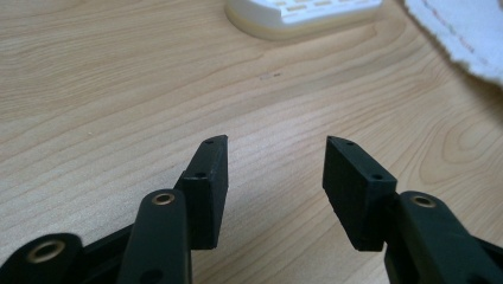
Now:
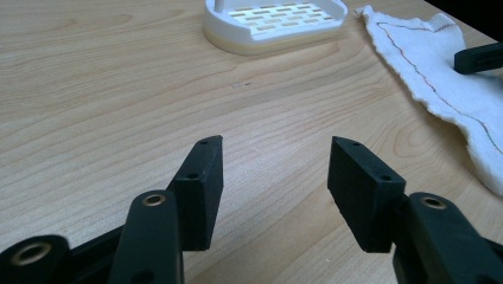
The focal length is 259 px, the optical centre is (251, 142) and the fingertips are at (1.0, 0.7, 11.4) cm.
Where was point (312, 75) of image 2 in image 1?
[348, 64]
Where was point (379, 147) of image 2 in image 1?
[425, 151]
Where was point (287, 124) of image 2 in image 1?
[322, 124]
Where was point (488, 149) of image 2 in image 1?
out of view
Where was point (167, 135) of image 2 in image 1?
[190, 137]
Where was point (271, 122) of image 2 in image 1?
[304, 121]
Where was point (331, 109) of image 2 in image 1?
[370, 105]
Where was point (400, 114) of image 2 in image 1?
[448, 110]
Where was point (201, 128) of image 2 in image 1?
[226, 128]
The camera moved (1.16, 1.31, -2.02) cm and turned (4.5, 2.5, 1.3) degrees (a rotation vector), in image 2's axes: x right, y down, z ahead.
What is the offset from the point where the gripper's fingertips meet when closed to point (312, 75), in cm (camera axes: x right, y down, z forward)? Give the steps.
Match in image 1: (348, 64)
Lens distortion: small
With the camera's turn undone = (348, 64) rotated by (-4.5, -2.5, -1.3) degrees = (332, 85)
Shift in x = 332 − 312 = 20 px
Pixels from centre = 332 − 251 = 81 px
Depth = (focal length × move right − pixels from centre × move ahead) / shift = (259 × 1.16 − 81 × (-2.02)) / 20 = (300.44 − (-163.62)) / 20 = 464.06 / 20 = 23.2 cm
Right of the camera = (x − centre x) × depth / focal length = (312 − 251) × 23.2 / 259 = 5.5 cm
Down from the camera = (y − centre y) × depth / focal length = (75 − 142) × 23.2 / 259 = -6.0 cm
Offset = (right, down, depth) − fingertips = (5.5, -6.0, 23.2) − (1.0, 0.7, 11.4) = (4.5, -6.7, 11.8) cm
Between the fingers? no
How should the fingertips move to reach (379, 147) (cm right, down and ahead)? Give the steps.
Match in image 1: (425, 151)
Lens distortion: small
With the camera's turn undone = (425, 151) rotated by (-4.5, -2.5, -1.3) degrees = (410, 167)
Shift in x = 410 − 379 = 31 px
Pixels from centre = 410 − 251 = 159 px
Depth = (focal length × move right − pixels from centre × move ahead) / shift = (259 × 1.16 − 159 × (-2.02)) / 31 = (300.44 − (-321.18)) / 31 = 621.62 / 31 = 20.1 cm
Right of the camera = (x − centre x) × depth / focal length = (379 − 251) × 20.1 / 259 = 9.9 cm
Down from the camera = (y − centre y) × depth / focal length = (147 − 142) × 20.1 / 259 = 0.4 cm
Offset = (right, down, depth) − fingertips = (9.9, 0.4, 20.1) − (1.0, 0.7, 11.4) = (8.9, -0.3, 8.7) cm
Between the fingers? no
